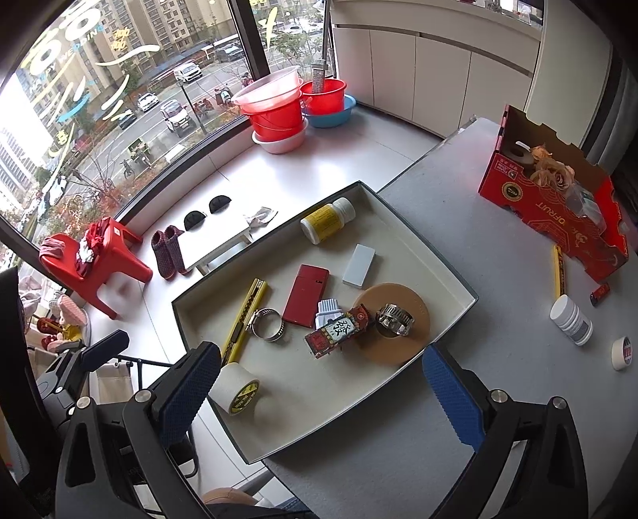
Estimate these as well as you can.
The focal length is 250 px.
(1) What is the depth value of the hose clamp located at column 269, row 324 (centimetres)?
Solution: The camera is 26.6 cm from the hose clamp located at column 269, row 324.
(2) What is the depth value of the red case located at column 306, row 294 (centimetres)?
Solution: 26.5 cm from the camera.
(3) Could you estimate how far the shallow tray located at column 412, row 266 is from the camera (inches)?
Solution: Maybe 10.9 in.
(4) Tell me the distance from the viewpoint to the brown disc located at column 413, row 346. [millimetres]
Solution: Depth: 223 mm.
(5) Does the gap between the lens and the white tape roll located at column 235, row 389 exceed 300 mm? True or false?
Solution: false
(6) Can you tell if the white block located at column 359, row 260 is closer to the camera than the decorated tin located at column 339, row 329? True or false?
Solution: false
